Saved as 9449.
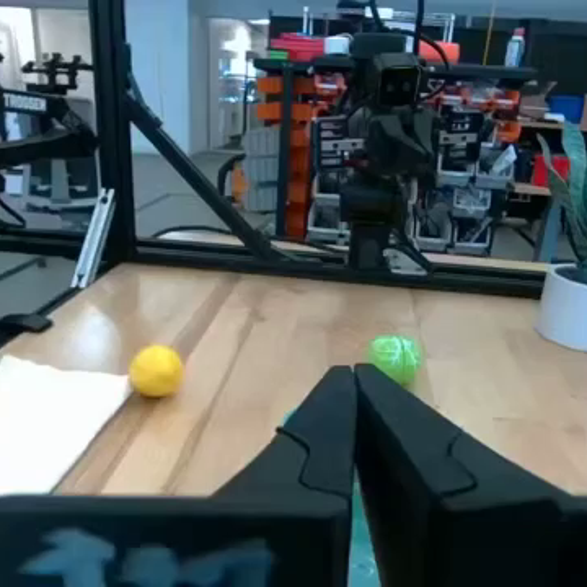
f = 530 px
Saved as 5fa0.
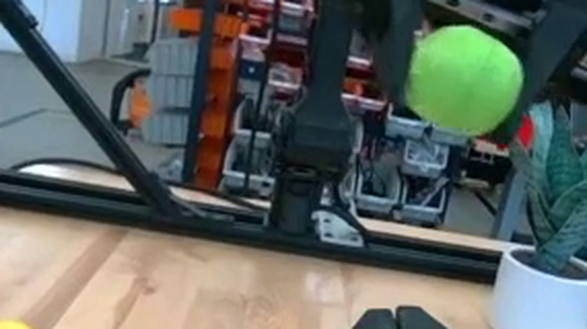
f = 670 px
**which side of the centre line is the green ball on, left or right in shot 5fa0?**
Right.

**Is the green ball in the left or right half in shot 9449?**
Right.

